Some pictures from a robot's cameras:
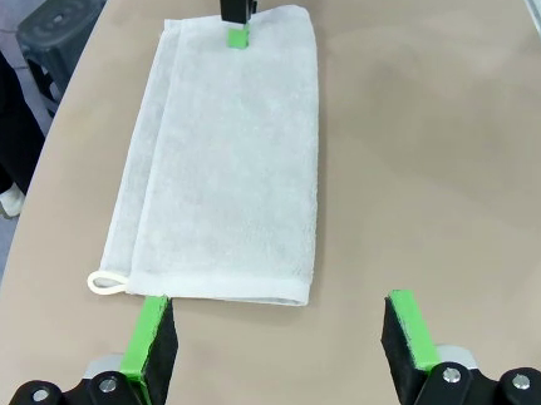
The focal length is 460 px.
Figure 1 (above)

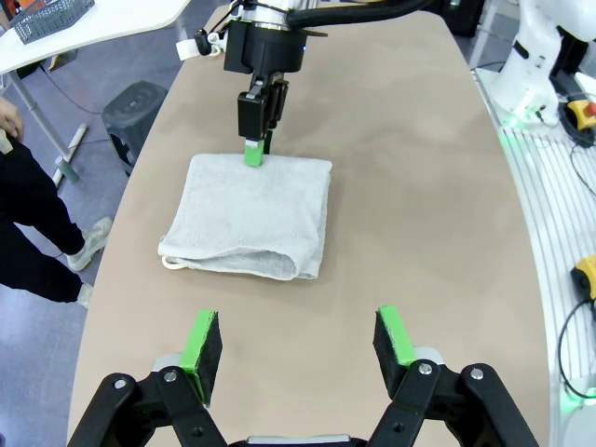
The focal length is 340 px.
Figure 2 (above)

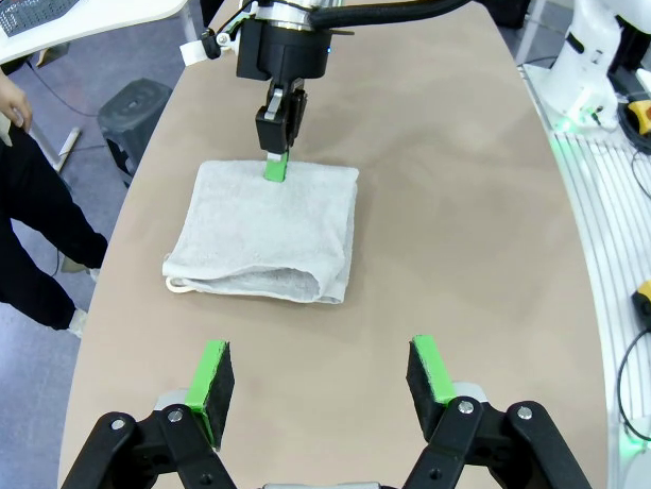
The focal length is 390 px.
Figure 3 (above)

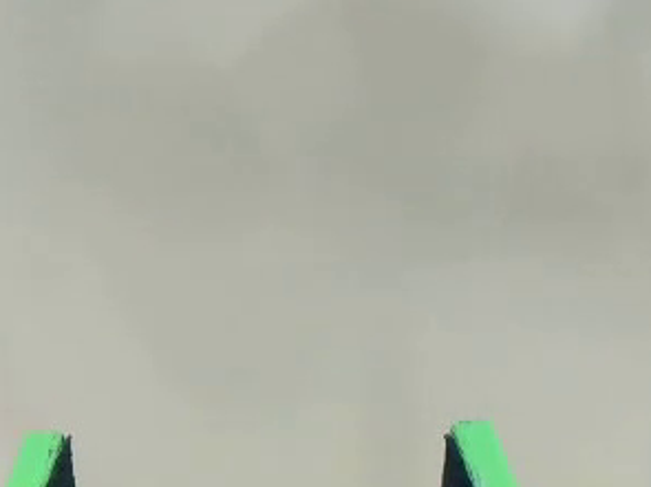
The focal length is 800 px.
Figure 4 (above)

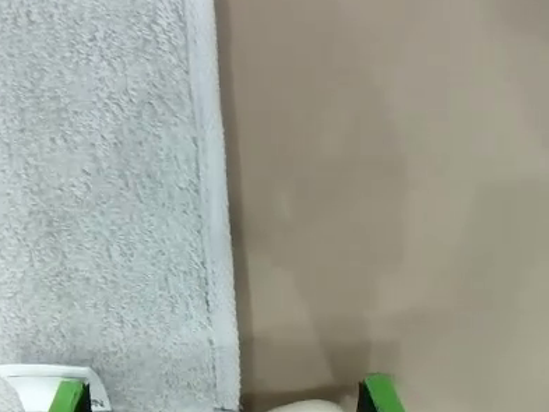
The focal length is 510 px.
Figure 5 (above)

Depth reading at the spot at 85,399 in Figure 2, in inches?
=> 12.4
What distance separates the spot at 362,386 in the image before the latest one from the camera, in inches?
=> 15.1
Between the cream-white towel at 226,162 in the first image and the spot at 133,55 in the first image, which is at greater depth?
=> spot at 133,55 in the first image
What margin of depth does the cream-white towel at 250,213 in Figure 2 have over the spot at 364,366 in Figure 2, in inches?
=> 3.6
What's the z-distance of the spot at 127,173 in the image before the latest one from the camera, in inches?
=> 17.1
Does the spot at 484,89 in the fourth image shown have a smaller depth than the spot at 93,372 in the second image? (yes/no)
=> No.
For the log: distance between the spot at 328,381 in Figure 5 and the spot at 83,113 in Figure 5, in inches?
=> 4.1
